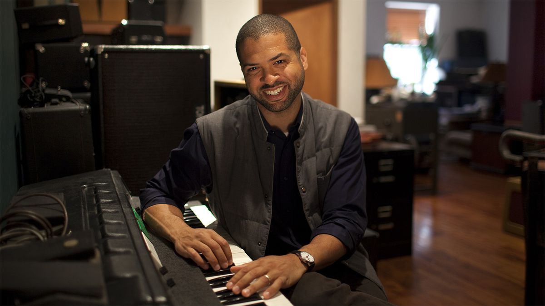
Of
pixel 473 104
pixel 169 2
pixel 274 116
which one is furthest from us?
pixel 473 104

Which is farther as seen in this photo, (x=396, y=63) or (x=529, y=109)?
(x=396, y=63)

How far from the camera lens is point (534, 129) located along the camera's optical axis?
13.2 ft

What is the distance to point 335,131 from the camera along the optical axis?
178cm

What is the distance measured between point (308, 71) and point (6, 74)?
2.53m

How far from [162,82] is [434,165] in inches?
159

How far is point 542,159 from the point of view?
100 inches

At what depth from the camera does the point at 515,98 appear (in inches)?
249

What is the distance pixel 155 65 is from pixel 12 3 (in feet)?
2.45

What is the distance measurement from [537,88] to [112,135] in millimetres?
5315

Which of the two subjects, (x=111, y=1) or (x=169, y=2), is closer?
(x=111, y=1)

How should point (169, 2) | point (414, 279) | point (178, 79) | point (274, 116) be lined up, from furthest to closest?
point (169, 2) > point (414, 279) > point (178, 79) > point (274, 116)

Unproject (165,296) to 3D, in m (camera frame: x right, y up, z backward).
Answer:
(-0.18, -0.25, -0.88)

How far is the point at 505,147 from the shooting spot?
3.11 meters

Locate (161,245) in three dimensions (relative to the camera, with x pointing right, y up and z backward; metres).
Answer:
(-0.32, -0.27, -1.48)

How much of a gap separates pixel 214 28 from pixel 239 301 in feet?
8.25

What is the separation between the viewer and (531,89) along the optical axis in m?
6.02

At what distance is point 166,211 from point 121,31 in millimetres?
1582

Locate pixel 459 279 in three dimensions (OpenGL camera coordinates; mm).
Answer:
(1206, -813, -3268)

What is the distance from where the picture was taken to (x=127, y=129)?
7.32 ft

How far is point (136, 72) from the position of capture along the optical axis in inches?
87.3

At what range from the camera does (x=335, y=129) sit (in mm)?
1788
